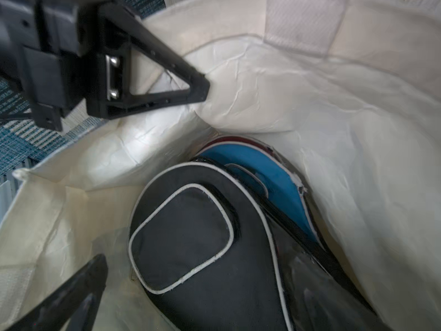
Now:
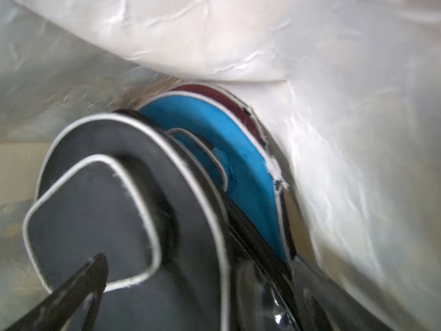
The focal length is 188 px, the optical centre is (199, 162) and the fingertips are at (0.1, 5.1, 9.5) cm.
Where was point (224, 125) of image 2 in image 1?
[259, 158]
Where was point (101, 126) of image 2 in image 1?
[184, 169]
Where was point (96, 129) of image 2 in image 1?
[181, 171]
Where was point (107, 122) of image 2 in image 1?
[188, 166]
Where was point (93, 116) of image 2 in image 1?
[179, 164]
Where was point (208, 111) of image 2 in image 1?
[247, 151]
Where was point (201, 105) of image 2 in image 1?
[242, 148]
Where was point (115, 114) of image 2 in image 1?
[193, 161]
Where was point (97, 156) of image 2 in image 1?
[190, 185]
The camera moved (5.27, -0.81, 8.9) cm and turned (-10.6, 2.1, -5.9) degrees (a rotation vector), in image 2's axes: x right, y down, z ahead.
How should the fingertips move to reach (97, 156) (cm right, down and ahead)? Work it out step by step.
Match in image 1: (190, 185)
Lens distortion: small
Corrected for the turn = (190, 185) rotated by (10.6, -2.1, 5.9) degrees = (183, 149)
Disparity in x = 183 - 97 = 86 px
Pixels from centre = 183 - 199 = -16 px
Depth = (focal length · move right - pixels from centre · move ahead) / disparity = (188 · 5.27 - (-16) · 8.9) / 86 = (990.76 - (-142.4)) / 86 = 1133.16 / 86 = 13.2 cm
Right of the camera = (x - centre x) · depth / focal length = (97 - 199) · 13.2 / 188 = -7.2 cm
Down from the camera = (y - centre y) · depth / focal length = (156 - 162) · 13.2 / 188 = -0.4 cm
Offset = (right, down, depth) - fingertips = (-7.2, -0.4, 13.2) - (0.1, 5.1, 9.5) = (-7.3, -5.5, 3.7) cm
Between the fingers? no
